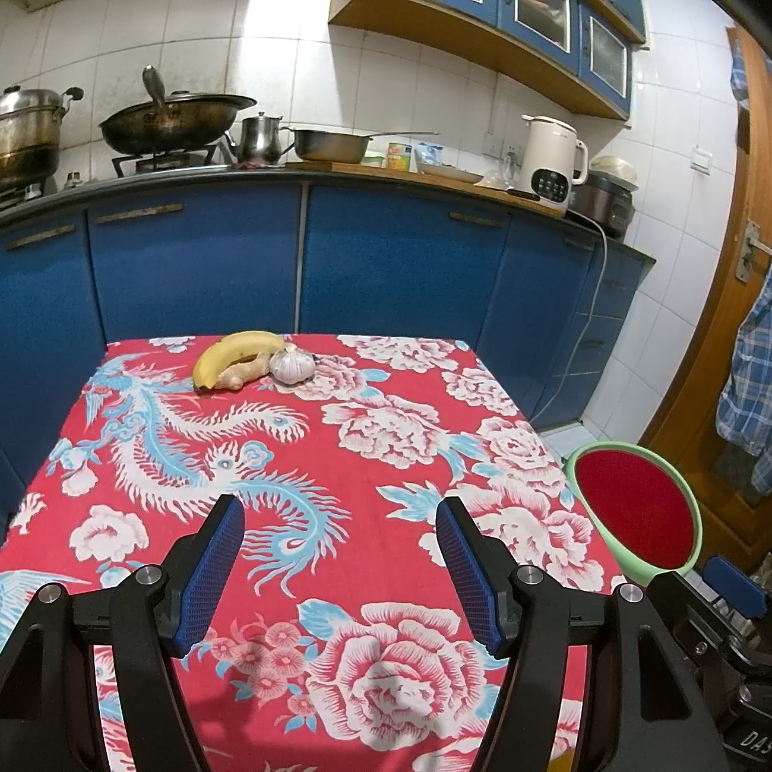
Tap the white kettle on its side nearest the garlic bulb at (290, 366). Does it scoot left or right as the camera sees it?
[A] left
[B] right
B
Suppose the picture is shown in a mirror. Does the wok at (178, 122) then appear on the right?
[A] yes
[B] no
A
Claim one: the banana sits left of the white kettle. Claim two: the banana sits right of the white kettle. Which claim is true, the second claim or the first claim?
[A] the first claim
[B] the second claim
A
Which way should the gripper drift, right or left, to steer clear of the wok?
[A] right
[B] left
A
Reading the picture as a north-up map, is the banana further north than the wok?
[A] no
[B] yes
A
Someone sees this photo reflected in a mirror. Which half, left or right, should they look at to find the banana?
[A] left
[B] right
B
